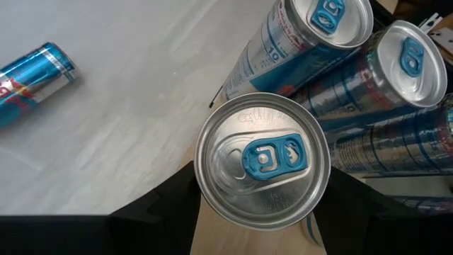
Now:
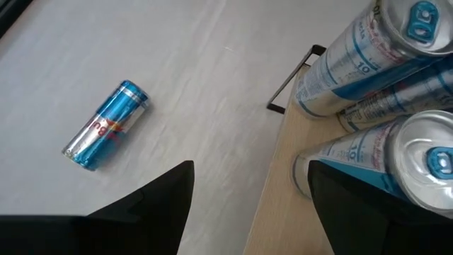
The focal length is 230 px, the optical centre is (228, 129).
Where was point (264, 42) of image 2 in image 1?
[220, 42]
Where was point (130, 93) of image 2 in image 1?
[52, 58]
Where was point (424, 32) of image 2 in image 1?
[328, 22]
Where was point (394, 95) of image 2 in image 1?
[309, 100]
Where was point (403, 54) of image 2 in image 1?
[305, 40]
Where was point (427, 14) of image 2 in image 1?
[334, 6]
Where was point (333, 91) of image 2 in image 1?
[250, 81]
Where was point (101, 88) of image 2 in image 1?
[23, 48]
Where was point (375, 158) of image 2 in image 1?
moved
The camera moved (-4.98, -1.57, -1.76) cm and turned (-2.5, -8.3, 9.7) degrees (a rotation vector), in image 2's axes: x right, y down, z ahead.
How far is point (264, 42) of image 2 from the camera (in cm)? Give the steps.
Same point in image 1: (220, 42)
Lens distortion: small
With the camera's turn undone = (220, 42) rotated by (2.5, 8.3, -9.7) degrees = (238, 30)
Shift in x = 238 − 264 = -26 px
Pixels from centre = 238 − 228 = 10 px
Depth = (focal length × move right − pixels from centre × move ahead) / shift = (230 × (-4.98) − 10 × (-1.76)) / (-26) = (-1145.4 − (-17.6)) / (-26) = -1127.8 / (-26) = 43.4 cm
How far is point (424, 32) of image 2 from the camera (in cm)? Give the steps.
Same point in image 1: (328, 22)
Lens distortion: small
With the camera's turn undone = (328, 22) rotated by (2.5, 8.3, -9.7) degrees = (350, -19)
Shift in x = 350 − 424 = -74 px
Pixels from centre = 350 − 228 = 122 px
Depth = (focal length × move right − pixels from centre × move ahead) / shift = (230 × (-4.98) − 122 × (-1.76)) / (-74) = (-1145.4 − (-214.72)) / (-74) = -930.68 / (-74) = 12.6 cm
